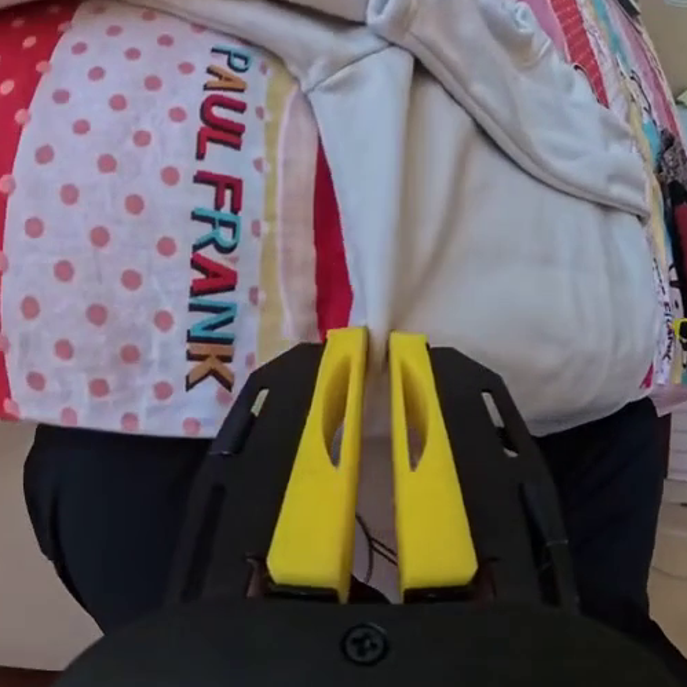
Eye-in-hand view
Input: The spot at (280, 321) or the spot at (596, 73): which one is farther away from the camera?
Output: the spot at (596, 73)
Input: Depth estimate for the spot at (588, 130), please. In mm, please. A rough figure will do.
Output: 385 millimeters
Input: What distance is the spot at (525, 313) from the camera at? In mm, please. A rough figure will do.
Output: 286 millimeters
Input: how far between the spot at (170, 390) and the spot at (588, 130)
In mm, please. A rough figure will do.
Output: 534 millimeters
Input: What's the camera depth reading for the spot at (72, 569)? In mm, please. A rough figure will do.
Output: 183 millimeters
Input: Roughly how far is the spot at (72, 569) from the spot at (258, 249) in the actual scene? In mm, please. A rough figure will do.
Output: 224 millimeters
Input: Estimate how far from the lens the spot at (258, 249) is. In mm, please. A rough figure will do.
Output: 199 millimeters
